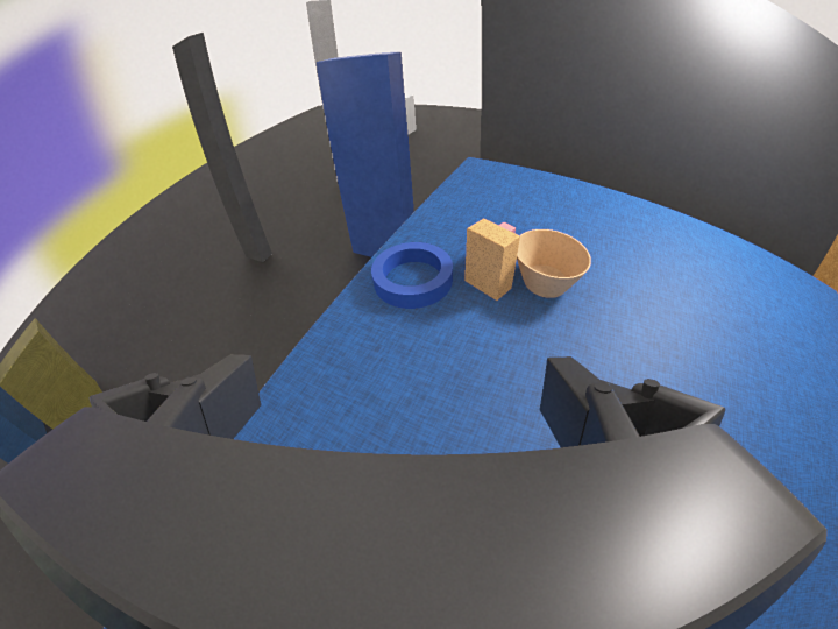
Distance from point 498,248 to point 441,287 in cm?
8.6
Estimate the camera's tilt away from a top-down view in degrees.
42
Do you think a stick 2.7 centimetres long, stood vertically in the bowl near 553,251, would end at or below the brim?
yes
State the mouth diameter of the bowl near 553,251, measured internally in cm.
9.7
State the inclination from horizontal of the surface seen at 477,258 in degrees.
90
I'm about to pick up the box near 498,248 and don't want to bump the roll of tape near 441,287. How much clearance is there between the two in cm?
1.6
